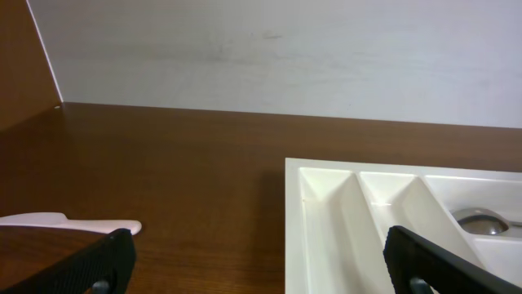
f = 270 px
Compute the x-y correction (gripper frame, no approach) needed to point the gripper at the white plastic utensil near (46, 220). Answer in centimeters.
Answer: left by 26.4 cm and down by 14.8 cm
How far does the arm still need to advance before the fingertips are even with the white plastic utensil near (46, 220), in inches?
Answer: 7.0 in
